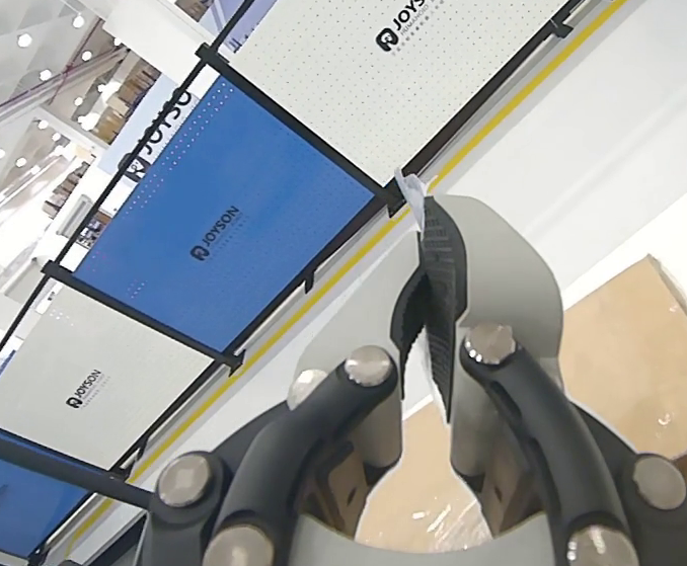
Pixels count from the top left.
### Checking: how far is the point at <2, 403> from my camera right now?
334 cm

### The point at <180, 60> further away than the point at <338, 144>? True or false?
True

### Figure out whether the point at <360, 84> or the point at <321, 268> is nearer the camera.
The point at <360, 84>

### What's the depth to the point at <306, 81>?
213 cm

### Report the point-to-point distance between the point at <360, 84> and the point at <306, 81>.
23 cm

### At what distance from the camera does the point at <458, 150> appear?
231 cm

